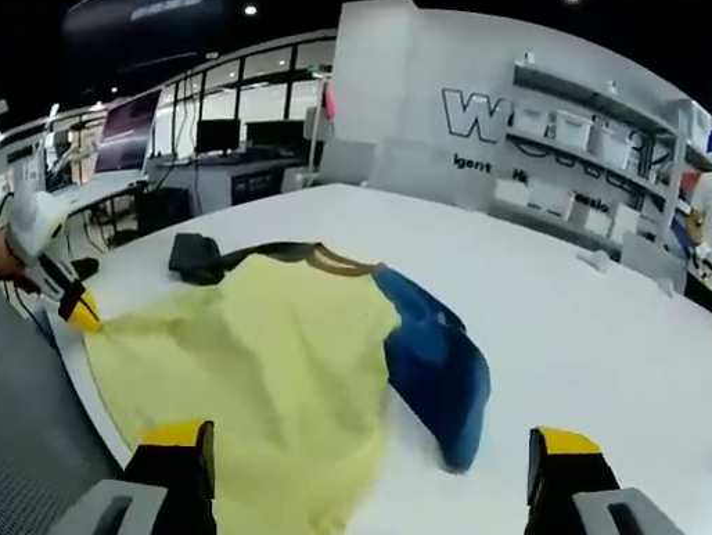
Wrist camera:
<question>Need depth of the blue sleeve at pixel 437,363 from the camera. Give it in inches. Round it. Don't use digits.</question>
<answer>eleven inches</answer>
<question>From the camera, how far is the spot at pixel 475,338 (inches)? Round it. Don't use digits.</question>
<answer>thirteen inches</answer>
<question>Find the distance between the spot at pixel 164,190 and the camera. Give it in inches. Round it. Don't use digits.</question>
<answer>eighty-eight inches</answer>
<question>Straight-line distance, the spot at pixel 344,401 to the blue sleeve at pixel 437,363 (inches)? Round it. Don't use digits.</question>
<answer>four inches</answer>
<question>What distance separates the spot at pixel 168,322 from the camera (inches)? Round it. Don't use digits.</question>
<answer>twelve inches</answer>
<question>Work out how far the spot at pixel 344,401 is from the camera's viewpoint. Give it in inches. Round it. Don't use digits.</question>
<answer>nine inches</answer>
